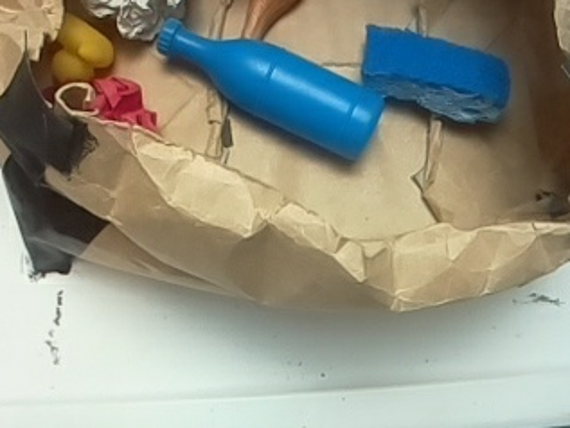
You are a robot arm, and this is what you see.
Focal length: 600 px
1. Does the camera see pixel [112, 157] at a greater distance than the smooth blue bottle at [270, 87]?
Nope
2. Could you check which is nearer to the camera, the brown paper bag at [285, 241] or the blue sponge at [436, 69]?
The brown paper bag
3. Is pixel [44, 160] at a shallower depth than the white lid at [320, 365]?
Yep
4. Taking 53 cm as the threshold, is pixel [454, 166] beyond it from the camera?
Nope
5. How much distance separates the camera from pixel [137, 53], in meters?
0.320 m
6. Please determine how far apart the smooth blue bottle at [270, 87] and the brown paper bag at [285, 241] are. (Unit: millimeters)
133 mm
